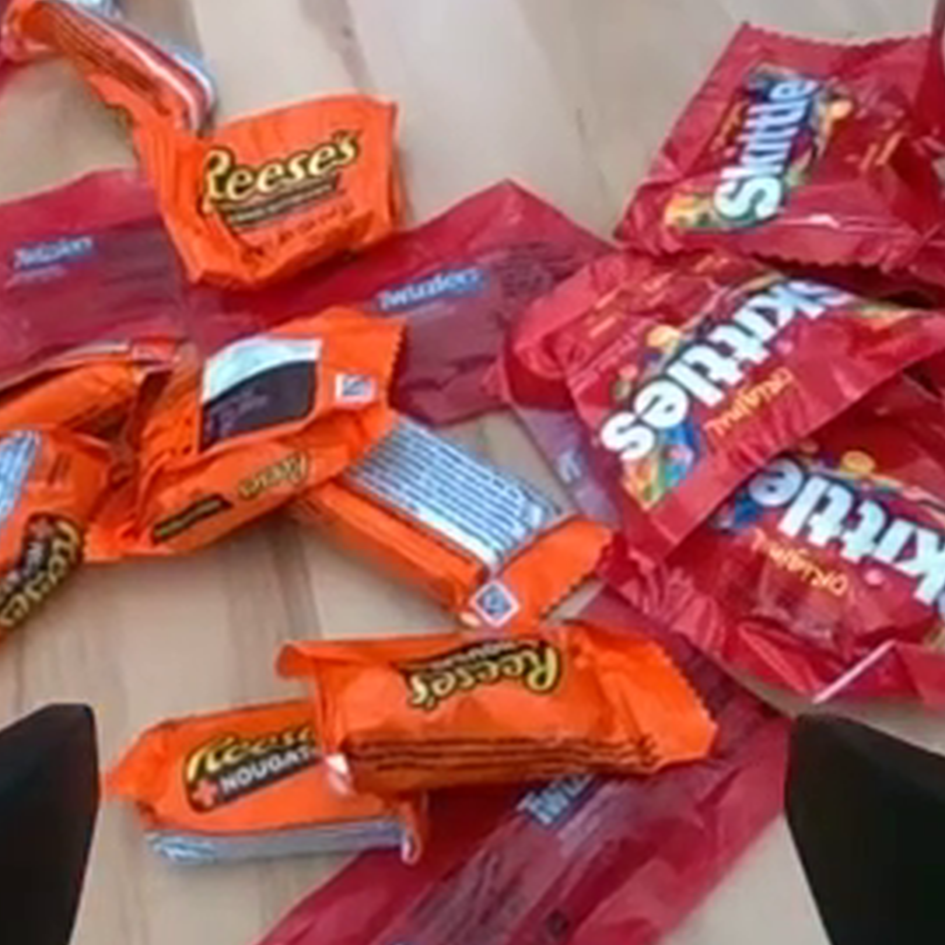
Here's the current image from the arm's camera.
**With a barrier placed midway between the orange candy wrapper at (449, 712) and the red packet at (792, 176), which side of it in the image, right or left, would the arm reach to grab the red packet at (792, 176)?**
right

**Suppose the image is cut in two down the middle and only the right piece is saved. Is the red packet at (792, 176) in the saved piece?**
yes

